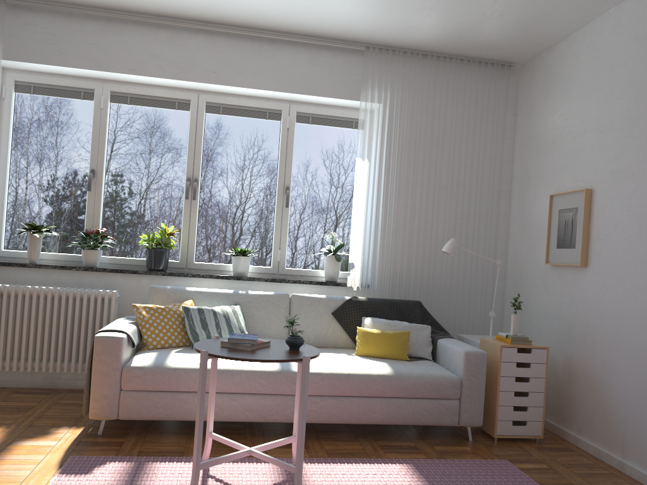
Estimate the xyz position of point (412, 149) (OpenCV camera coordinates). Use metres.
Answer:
(0.74, -0.85, 4.65)

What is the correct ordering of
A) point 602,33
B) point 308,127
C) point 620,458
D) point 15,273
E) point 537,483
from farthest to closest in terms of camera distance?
1. point 308,127
2. point 15,273
3. point 602,33
4. point 620,458
5. point 537,483

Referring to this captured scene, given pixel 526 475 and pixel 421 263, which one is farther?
pixel 421 263

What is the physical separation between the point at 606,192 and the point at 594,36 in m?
1.13

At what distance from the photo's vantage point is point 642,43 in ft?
11.1

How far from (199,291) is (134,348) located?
83 centimetres

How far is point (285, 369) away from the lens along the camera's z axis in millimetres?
3447

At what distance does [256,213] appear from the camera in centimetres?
477

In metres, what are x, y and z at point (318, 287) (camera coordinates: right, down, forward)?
(-0.04, 0.29, 4.60)

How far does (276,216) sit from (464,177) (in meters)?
1.62

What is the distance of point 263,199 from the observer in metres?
4.78

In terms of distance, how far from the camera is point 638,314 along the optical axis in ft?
10.7

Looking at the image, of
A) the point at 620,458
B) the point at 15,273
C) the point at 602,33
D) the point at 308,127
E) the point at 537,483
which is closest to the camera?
the point at 537,483

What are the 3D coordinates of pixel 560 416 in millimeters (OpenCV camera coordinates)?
(1670, 1159, 3953)

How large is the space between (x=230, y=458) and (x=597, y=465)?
2.23 meters

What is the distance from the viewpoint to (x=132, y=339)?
3.37m

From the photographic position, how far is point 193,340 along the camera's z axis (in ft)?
12.2

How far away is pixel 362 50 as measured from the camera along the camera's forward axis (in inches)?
183

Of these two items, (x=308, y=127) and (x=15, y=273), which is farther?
(x=308, y=127)

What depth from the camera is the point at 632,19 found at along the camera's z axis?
3.50 m

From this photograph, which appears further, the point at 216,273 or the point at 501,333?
the point at 216,273

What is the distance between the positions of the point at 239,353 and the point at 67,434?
4.77 feet

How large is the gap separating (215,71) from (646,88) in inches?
119
